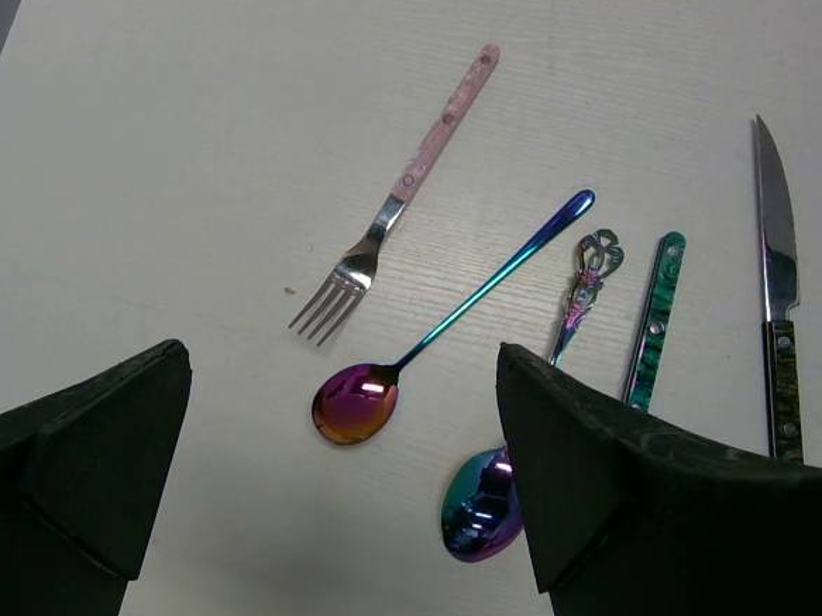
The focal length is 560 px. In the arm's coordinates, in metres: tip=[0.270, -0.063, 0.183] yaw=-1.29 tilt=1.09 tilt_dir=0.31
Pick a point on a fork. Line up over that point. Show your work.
Fork: pixel (344, 288)
Spot straight below the gripper: (371, 381)
Error right in the picture ≈ -0.017 m
Error up in the picture ≈ 0.056 m
Picture right, in the arm's axes = (cos(yaw), sin(yaw)) = (cos(-1.29), sin(-1.29)) = (0.277, -0.961)
Picture up, in the arm's axes = (-sin(yaw), cos(yaw)) = (0.961, 0.277)
Move = error right × picture right + error up × picture up = -0.017 × (0.277, -0.961) + 0.056 × (0.961, 0.277) = (0.049, 0.032) m
Target = tip + move = (0.270, -0.063) + (0.049, 0.032) = (0.319, -0.031) m
Length of the move = √(0.049² + 0.032²) = 0.059 m
Lined up to begin with (within 0.02 m)? 0.059 ≥ 0.02, so no
